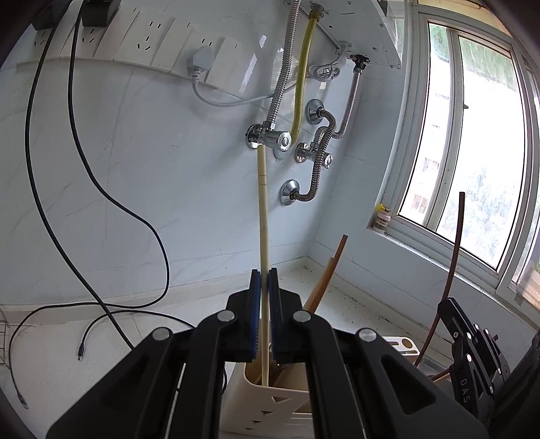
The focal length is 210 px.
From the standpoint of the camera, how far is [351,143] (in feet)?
1.91

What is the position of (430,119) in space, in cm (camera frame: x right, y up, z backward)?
(55.1, 35.9, -46.4)

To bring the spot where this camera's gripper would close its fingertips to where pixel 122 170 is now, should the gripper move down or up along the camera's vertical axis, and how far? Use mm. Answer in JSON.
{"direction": "up", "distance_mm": 111}

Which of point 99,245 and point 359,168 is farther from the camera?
point 359,168

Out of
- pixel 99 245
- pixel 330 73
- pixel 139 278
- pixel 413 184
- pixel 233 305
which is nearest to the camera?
pixel 233 305

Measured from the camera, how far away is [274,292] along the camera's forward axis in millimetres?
101

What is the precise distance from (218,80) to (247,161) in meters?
0.16

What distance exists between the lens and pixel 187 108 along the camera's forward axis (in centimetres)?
24.9

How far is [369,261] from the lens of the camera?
568 mm

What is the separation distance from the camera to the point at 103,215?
0.748 ft

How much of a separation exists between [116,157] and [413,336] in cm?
79.8

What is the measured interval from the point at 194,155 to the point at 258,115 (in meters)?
0.14

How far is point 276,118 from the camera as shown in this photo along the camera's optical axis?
36.0 cm

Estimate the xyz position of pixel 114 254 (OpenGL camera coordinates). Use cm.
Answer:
(-24.1, -4.5, -26.1)

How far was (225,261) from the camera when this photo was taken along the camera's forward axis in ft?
1.47

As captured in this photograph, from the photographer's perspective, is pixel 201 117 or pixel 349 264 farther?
pixel 349 264

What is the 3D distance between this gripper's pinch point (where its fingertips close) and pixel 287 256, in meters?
0.50

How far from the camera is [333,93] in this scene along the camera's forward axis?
1.445 ft

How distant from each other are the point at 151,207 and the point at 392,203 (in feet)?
2.11

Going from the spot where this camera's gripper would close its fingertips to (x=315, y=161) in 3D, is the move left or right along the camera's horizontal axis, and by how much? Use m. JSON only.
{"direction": "right", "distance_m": 0.095}

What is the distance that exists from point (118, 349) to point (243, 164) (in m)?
0.39

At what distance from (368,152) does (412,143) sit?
169 mm

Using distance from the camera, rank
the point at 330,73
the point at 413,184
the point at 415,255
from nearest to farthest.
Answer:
the point at 330,73 → the point at 415,255 → the point at 413,184

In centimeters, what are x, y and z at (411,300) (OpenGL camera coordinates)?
(42.2, -21.7, -47.2)

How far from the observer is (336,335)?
0.07 m

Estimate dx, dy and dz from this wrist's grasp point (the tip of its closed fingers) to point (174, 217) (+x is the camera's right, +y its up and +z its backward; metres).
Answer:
(-0.152, 0.049, -0.187)

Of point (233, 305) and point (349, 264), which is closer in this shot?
point (233, 305)
